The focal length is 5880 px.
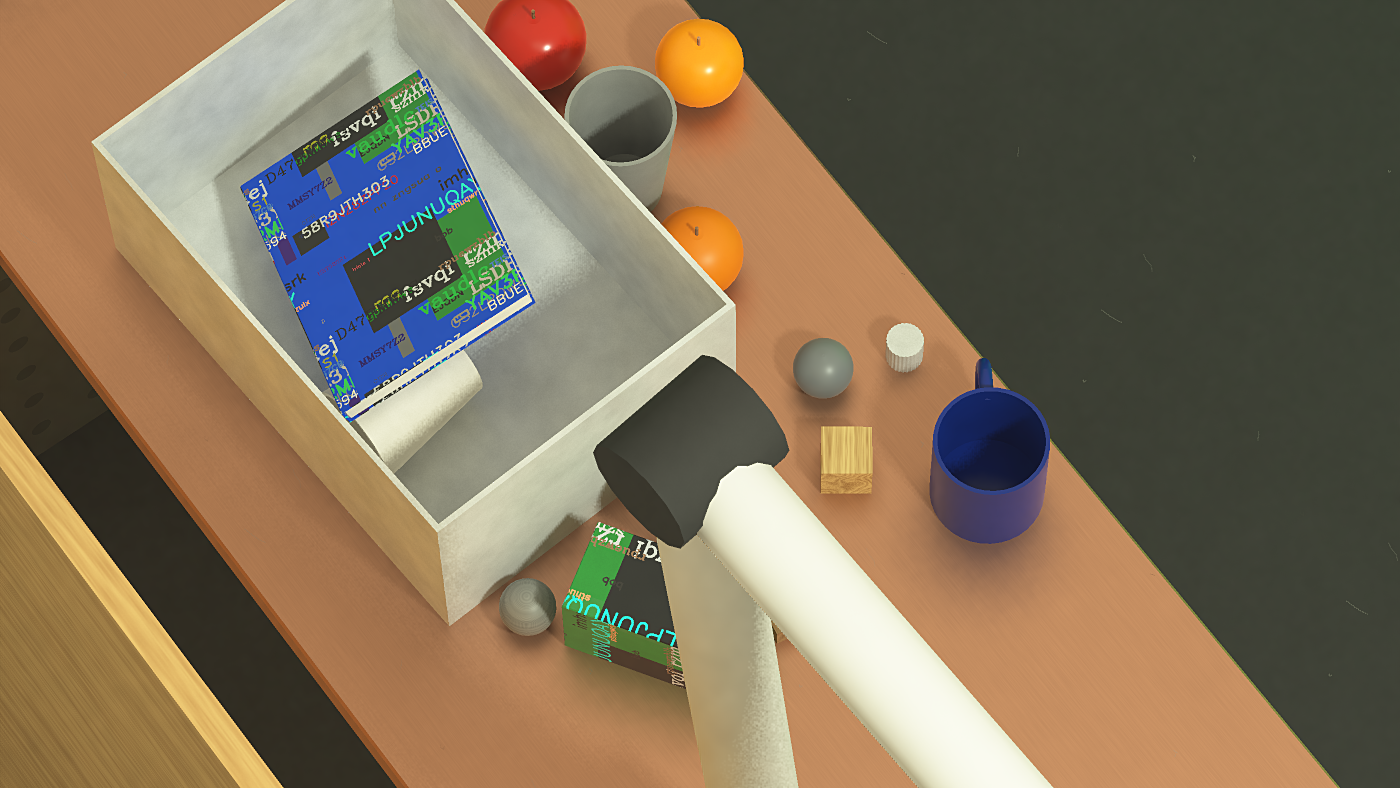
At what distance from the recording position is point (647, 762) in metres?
4.037

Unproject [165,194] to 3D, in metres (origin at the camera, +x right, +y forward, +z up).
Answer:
(-0.380, 4.179, 0.142)

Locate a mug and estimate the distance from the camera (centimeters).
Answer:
[989, 462], 412.1 centimeters

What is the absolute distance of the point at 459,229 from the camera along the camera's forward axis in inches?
160.36

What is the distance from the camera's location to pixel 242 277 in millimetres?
4185

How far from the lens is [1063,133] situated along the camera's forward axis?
523.9 cm

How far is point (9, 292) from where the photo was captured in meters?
4.832

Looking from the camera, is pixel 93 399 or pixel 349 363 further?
pixel 93 399

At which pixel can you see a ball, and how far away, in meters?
(527, 606), 4.043 meters

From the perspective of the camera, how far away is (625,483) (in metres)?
3.313

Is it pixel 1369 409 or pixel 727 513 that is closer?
pixel 727 513

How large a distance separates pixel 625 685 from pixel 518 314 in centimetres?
29.1

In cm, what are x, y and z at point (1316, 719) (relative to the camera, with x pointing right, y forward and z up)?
(52.6, 501.2, -27.8)

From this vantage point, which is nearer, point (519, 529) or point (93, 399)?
point (519, 529)

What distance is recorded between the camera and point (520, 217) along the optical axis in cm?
420.3

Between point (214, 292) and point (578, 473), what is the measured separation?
278 mm

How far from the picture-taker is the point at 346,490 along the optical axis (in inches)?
160.44

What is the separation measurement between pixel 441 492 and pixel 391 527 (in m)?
0.094

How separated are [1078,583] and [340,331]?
21.33 inches
